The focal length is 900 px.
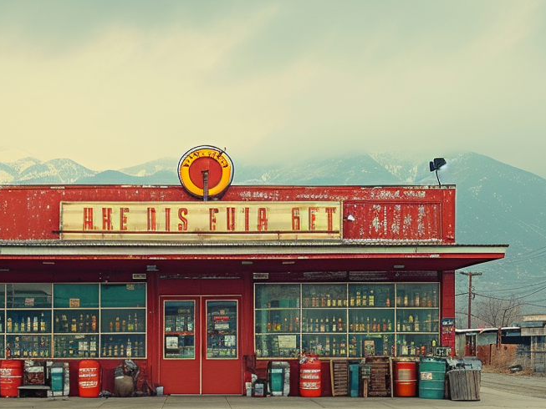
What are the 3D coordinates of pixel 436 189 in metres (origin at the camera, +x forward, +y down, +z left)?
(25.13, -0.41, -4.44)

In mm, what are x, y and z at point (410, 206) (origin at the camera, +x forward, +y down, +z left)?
(25097, 67, -3762)

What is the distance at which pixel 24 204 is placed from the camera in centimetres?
2390

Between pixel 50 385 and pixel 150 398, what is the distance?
270cm

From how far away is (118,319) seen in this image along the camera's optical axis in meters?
23.4

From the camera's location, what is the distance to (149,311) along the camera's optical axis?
922 inches

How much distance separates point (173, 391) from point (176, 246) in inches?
172

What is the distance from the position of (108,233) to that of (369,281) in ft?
23.1

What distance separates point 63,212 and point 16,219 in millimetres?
1354

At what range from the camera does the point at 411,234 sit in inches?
984

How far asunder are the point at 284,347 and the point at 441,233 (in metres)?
5.29

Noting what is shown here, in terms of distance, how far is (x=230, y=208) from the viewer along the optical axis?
24.1 metres

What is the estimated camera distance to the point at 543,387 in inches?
1459

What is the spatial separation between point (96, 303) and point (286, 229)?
17.8ft

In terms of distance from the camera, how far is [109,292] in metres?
23.5

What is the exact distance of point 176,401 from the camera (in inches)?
853

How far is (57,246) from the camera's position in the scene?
21.3 metres

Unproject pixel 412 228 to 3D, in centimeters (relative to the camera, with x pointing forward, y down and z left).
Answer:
(2500, 66, -380)
